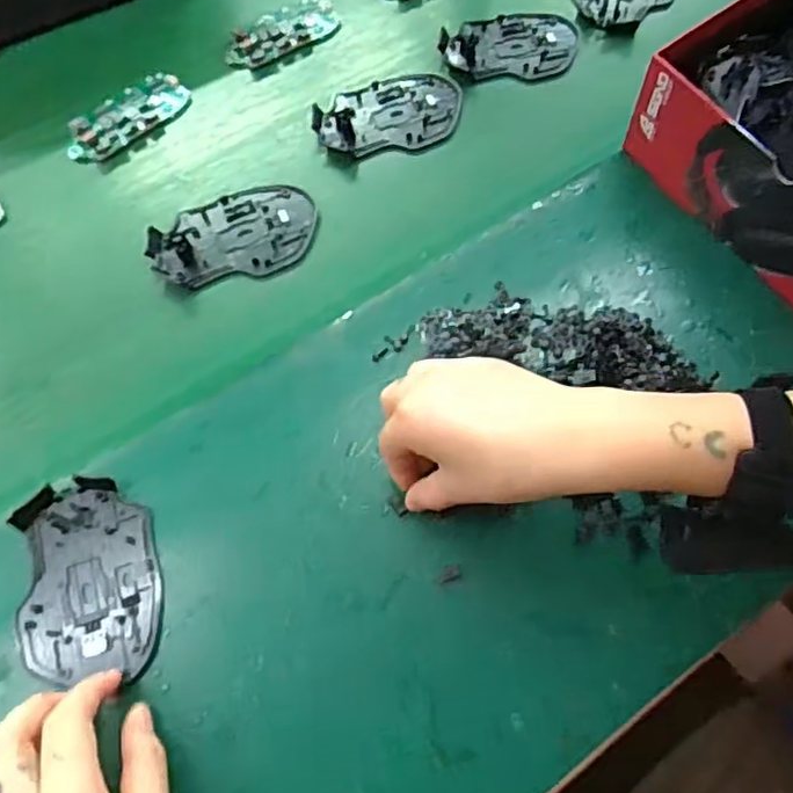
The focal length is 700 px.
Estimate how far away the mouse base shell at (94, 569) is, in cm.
39.4
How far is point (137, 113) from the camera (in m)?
0.542
